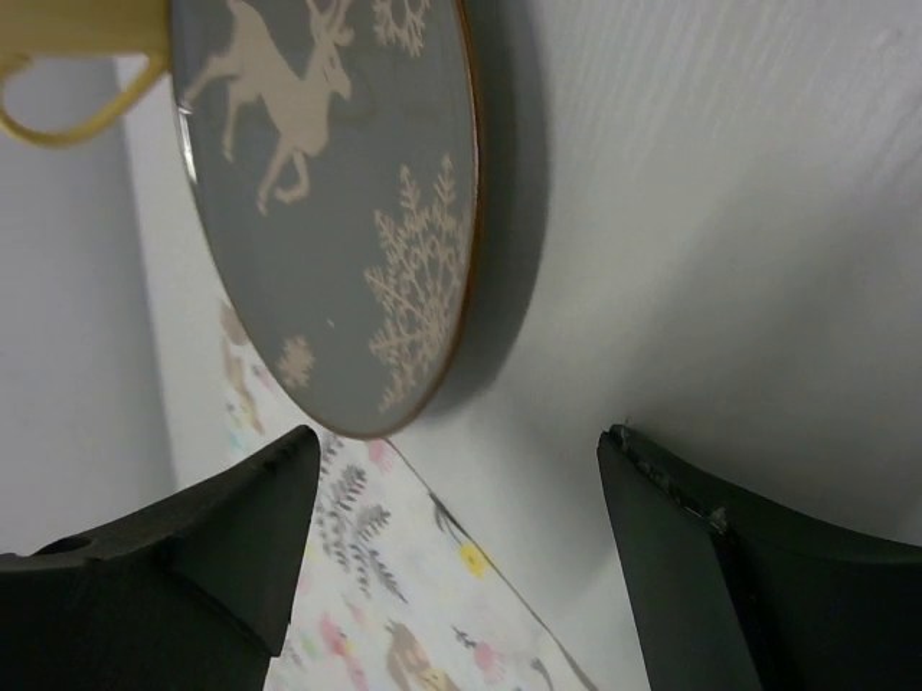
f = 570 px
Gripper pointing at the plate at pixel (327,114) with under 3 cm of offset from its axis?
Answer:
no
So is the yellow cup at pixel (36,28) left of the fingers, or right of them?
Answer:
left
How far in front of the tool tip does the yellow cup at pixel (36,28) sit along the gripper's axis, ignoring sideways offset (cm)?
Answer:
16.7
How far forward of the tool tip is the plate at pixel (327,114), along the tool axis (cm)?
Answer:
11.3
